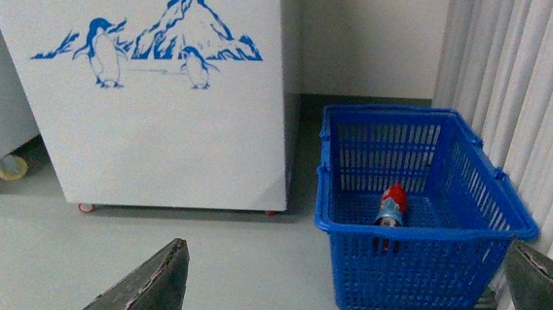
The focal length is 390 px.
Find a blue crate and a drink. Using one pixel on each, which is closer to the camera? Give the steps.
Blue crate: pixel (428, 252), depth ≈ 63.7 cm
Drink: pixel (391, 205), depth ≈ 91.7 cm
Compare the depths: 63.7 < 91.7
Closer: blue crate
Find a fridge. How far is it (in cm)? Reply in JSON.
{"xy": [147, 76], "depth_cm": 73.9}
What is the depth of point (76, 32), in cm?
69.9
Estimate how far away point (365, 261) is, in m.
0.664
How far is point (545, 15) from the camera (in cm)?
56.0
